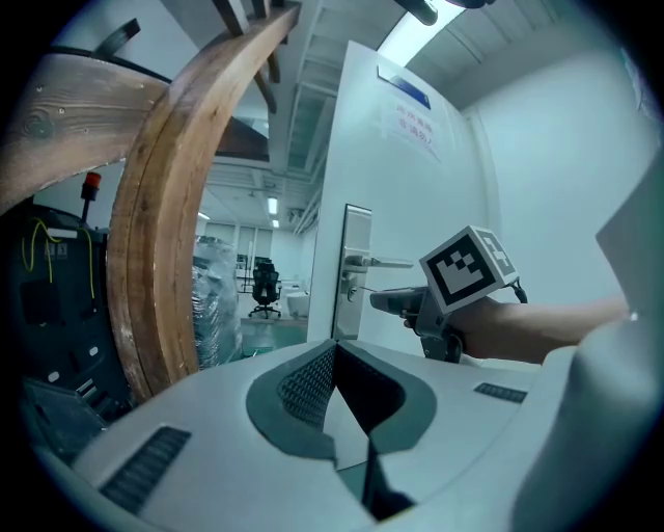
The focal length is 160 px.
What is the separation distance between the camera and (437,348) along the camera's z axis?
0.16 meters

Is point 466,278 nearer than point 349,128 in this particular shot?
Yes

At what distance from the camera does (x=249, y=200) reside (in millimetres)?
3182

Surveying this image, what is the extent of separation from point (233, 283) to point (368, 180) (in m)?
0.99

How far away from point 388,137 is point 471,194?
1.600 ft

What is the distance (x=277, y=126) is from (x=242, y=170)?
1296mm

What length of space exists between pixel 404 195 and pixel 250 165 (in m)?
2.52

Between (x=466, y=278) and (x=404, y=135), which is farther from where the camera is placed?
(x=404, y=135)

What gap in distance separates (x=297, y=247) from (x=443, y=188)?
11.139 feet

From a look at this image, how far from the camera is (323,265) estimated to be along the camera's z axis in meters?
0.33

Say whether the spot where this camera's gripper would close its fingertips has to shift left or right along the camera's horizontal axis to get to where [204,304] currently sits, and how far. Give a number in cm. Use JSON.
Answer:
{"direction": "left", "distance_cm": 63.5}

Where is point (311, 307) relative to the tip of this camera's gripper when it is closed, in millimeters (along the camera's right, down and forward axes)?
(-56, 38, 219)

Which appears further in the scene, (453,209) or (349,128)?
(453,209)

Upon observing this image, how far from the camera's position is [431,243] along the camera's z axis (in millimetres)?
442

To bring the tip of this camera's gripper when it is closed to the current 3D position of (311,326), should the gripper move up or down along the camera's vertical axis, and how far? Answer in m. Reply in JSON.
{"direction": "down", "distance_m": 0.085}

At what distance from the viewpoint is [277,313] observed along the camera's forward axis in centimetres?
305.7

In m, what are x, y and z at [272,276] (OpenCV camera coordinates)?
(-1.180, 0.237, 2.865)

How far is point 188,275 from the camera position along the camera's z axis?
295 millimetres

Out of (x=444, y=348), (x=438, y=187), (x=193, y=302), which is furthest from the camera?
(x=193, y=302)

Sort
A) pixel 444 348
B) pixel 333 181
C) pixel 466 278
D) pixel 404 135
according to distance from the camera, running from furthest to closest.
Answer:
pixel 404 135 → pixel 333 181 → pixel 444 348 → pixel 466 278

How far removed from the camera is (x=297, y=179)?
2.43 m

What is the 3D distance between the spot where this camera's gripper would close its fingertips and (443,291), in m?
0.11

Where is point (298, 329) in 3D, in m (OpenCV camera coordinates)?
(-0.583, 1.061, 2.396)

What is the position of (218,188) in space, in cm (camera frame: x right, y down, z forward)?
(-242.4, -159.0, 265.5)

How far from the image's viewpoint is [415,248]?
0.42 m

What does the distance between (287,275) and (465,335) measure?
145.00 inches

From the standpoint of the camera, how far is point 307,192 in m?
2.86
